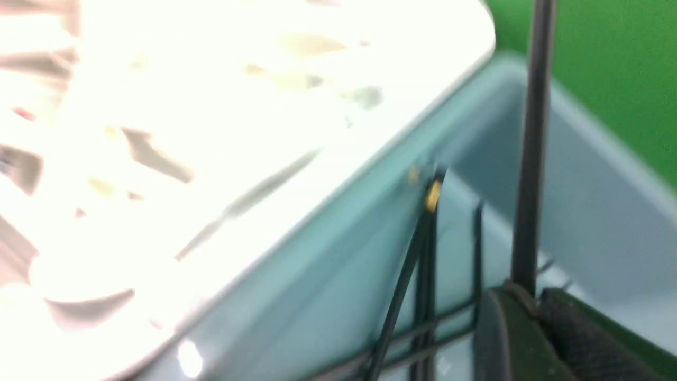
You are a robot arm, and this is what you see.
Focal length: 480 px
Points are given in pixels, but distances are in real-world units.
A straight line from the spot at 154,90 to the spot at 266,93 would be 5.6 centimeters long.
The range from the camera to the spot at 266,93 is 26.0 centimeters.
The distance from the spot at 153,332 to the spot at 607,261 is 30.1 centimeters.
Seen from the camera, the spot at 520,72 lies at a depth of 28.4 centimeters.
